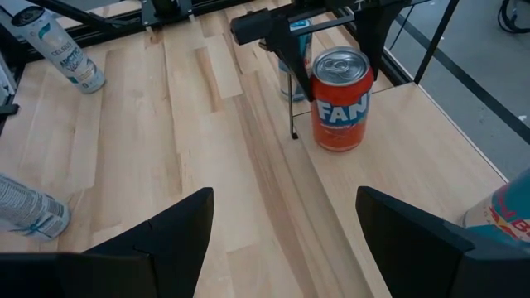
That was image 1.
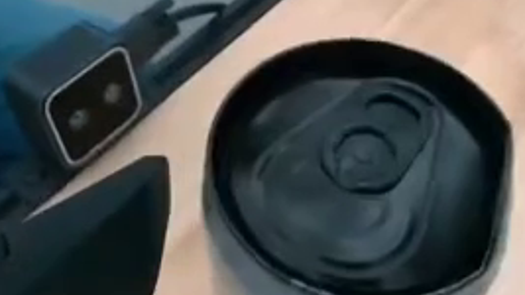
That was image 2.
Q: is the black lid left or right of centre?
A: right
